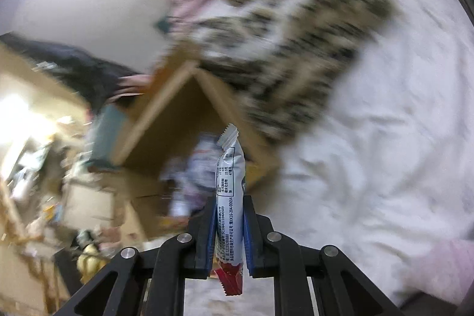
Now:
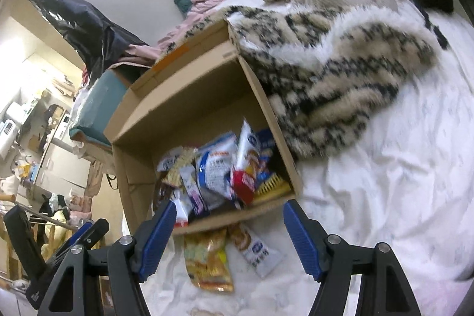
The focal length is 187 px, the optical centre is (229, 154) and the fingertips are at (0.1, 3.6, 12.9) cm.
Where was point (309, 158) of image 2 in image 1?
[283, 139]
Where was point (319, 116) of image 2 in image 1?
[278, 99]
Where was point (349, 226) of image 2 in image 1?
[332, 195]
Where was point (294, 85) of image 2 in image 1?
[257, 78]
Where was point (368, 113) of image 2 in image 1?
[327, 81]
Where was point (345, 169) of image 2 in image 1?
[317, 140]
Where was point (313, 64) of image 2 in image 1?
[268, 54]
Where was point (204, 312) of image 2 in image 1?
[218, 302]
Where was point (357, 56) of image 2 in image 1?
[304, 32]
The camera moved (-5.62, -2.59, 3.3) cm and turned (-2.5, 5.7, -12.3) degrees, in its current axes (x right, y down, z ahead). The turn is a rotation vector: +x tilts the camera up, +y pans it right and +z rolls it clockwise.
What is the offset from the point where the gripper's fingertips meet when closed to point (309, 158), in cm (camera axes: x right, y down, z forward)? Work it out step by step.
Same point in image 1: (283, 139)
Lens distortion: too large to triangulate
Estimated depth ≈ 26.0 cm
Right of the camera ≈ 12.0 cm
Down from the camera ≈ 0.6 cm
From the fingertips = (right, down, depth) - fingertips = (12.0, 0.6, 26.0) - (0.1, 3.6, 12.9) = (11.9, -3.0, 13.1) cm
Would closing now pinch that exact spot? no
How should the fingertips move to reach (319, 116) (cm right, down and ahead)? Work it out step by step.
Same point in image 1: (278, 99)
Lens distortion: too large to triangulate
Estimated depth ≈ 22.1 cm
Right of the camera ≈ 11.9 cm
Down from the camera ≈ -5.0 cm
From the fingertips = (right, down, depth) - fingertips = (11.9, -5.0, 22.1) - (0.1, 3.6, 12.9) = (11.8, -8.6, 9.2) cm
Would closing now pinch that exact spot? no
